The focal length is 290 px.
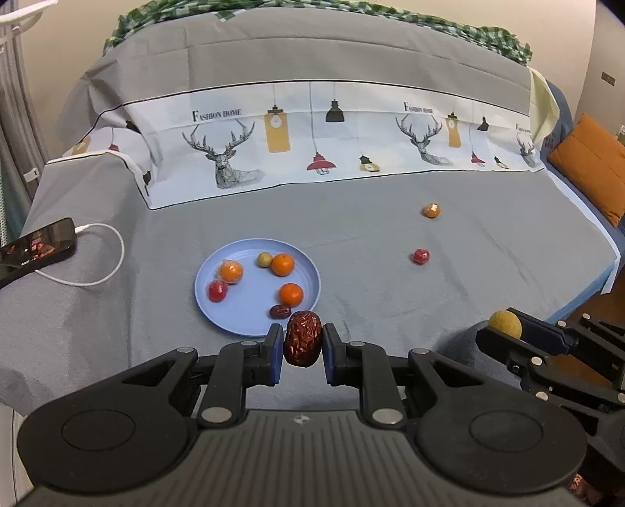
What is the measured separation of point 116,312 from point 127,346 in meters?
0.052

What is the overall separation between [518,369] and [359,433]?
13.3 centimetres

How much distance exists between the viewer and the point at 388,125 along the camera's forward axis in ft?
2.622

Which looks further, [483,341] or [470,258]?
[470,258]

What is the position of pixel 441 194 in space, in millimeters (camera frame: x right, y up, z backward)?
(374, 179, -720)

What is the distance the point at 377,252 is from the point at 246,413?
521 mm

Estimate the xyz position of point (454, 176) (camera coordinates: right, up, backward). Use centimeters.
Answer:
(47.1, 26.1, -79.7)

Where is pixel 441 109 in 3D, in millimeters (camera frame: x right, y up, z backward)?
(465, 511, -815)

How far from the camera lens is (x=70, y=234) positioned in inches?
11.75

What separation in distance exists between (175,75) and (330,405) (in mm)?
786

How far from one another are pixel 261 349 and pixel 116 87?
0.773 metres

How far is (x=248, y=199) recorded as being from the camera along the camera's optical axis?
0.652 meters

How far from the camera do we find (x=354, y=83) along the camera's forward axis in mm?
713

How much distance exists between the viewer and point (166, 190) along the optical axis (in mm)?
648

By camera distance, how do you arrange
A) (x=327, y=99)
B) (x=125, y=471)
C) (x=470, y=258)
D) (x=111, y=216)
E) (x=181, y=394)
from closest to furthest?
(x=125, y=471) < (x=181, y=394) < (x=111, y=216) < (x=470, y=258) < (x=327, y=99)

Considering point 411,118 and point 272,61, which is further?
point 411,118

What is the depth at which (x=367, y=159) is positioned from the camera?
2.595ft

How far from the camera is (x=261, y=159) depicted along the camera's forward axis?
2.396 feet

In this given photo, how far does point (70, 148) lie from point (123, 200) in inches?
16.33

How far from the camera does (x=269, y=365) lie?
9.7 cm

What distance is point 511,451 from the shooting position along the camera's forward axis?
1.52 inches

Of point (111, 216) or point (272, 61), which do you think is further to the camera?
point (272, 61)

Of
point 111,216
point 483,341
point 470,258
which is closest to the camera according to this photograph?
point 483,341
